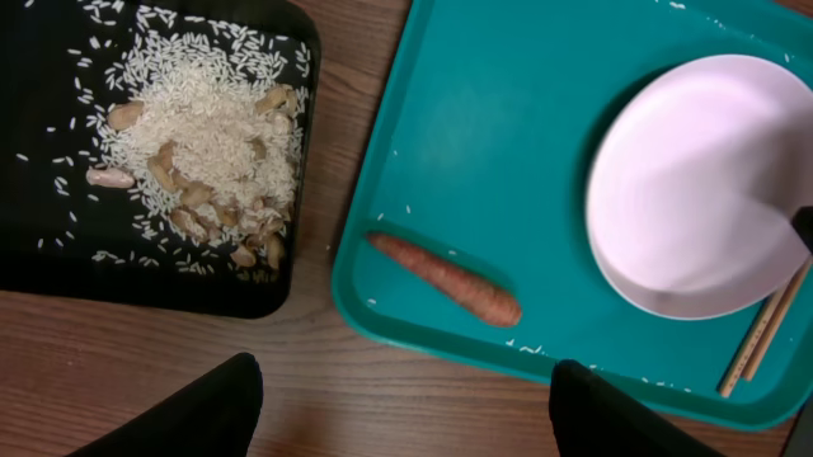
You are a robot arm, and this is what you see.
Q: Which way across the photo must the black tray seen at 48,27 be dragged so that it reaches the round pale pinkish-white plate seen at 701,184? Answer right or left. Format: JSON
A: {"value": "right"}
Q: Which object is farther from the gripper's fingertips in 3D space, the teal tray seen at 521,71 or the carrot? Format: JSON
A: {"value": "teal tray"}
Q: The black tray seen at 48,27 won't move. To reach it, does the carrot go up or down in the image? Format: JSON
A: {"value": "up"}
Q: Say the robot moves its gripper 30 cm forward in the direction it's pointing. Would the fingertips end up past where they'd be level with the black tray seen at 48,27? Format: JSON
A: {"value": true}
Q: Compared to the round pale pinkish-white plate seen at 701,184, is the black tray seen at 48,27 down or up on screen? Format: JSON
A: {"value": "up"}
